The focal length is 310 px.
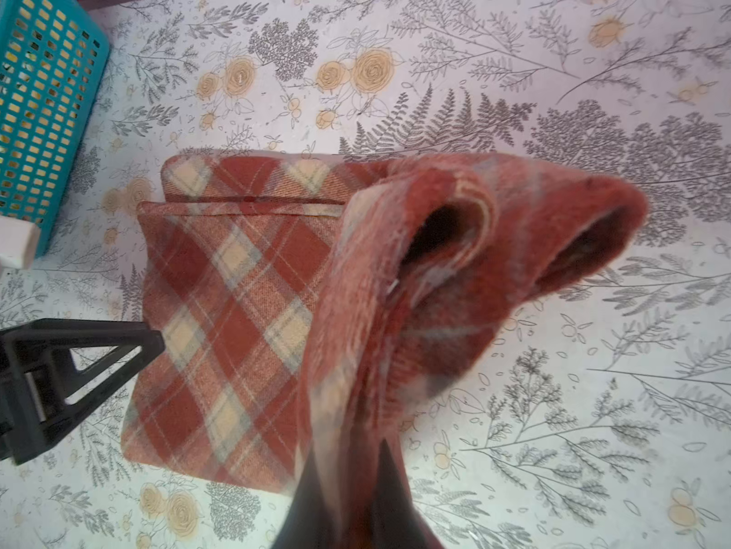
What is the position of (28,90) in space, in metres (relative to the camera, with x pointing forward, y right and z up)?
(0.302, -0.356, 0.181)

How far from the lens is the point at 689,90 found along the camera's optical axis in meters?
0.213

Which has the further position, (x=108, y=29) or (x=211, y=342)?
(x=108, y=29)

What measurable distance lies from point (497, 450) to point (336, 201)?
0.216m

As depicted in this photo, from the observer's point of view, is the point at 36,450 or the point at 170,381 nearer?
the point at 36,450

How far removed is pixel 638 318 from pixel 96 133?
1.889 ft

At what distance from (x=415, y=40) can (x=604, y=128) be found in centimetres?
16.1

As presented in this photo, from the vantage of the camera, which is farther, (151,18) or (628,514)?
(151,18)

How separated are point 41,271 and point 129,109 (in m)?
0.227

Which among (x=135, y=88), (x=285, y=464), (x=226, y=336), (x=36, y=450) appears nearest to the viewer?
(x=36, y=450)

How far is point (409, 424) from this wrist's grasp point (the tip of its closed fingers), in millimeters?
164

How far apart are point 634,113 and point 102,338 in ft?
1.275

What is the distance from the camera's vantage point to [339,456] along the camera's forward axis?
2.77 inches

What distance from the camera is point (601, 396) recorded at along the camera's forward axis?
213 millimetres

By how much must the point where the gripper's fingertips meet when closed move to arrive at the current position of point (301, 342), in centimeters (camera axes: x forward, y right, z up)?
(16.4, -4.9, -0.6)

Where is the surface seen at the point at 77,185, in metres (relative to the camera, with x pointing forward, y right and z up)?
(0.370, -0.366, 0.105)

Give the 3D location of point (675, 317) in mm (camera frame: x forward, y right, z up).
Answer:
(206, 196, -26)

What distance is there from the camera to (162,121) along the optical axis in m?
0.339

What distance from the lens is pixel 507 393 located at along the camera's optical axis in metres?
0.227

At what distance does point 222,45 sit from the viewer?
324 millimetres

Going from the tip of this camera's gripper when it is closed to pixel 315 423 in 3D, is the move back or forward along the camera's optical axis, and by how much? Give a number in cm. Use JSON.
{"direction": "back", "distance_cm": 2.1}

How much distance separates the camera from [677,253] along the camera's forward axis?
0.681 feet

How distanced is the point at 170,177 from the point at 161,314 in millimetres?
132

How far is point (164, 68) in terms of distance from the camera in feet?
1.132

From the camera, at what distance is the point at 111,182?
35.4cm

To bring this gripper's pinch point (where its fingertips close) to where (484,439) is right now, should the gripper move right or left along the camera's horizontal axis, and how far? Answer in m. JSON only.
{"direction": "right", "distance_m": 0.091}

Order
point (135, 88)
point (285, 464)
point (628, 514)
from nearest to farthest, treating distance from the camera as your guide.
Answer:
point (628, 514) < point (285, 464) < point (135, 88)
